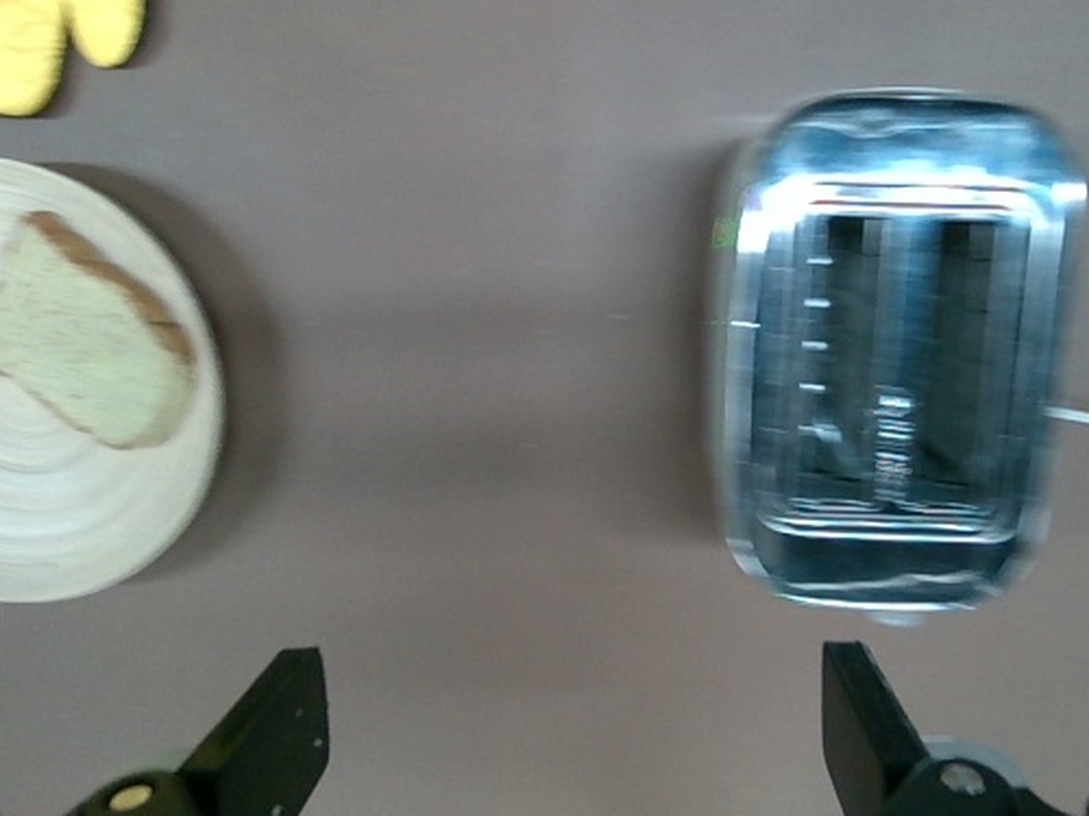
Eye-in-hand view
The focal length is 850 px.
the bread width estimate (metres) ... 0.147
